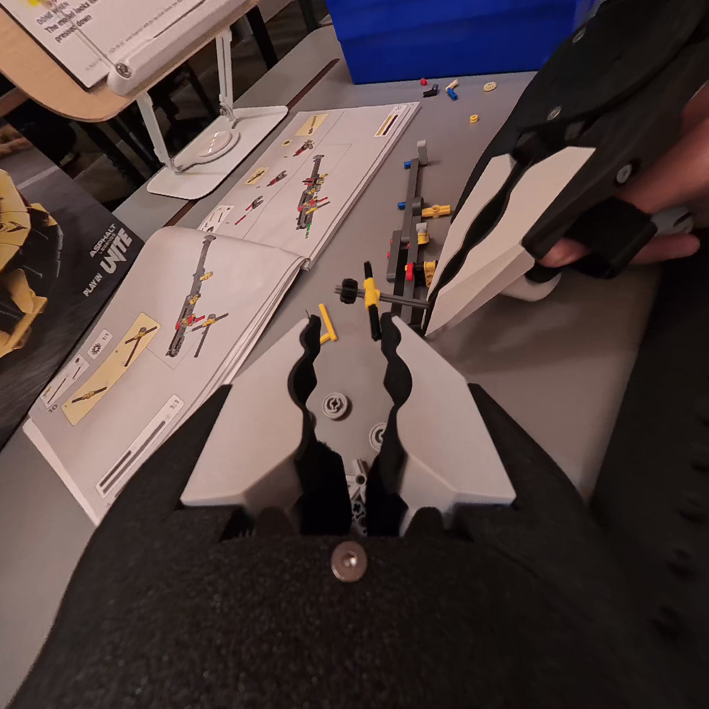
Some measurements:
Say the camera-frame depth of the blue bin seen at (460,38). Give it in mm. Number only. 340
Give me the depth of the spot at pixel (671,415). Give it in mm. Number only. 138
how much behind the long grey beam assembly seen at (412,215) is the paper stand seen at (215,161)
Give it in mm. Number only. 184
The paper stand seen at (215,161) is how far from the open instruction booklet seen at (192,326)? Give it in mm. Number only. 321
